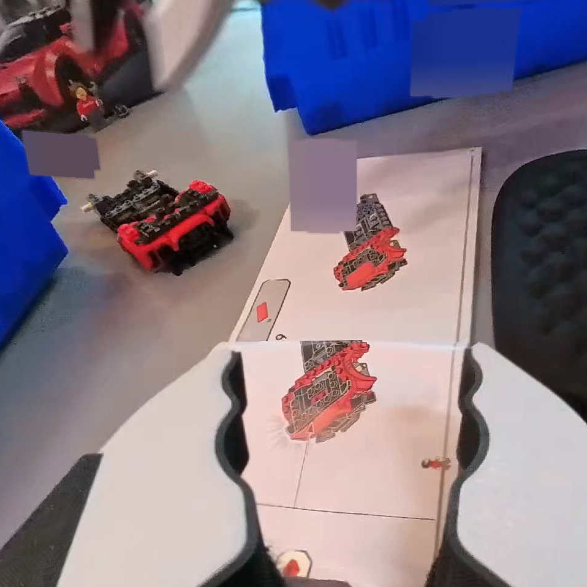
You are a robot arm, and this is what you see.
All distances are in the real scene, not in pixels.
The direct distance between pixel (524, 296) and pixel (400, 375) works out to 2.6 inches.
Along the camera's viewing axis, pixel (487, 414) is 3.6 inches out.
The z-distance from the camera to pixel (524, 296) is 8.4 inches.
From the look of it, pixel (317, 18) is 14.5 inches from the camera.
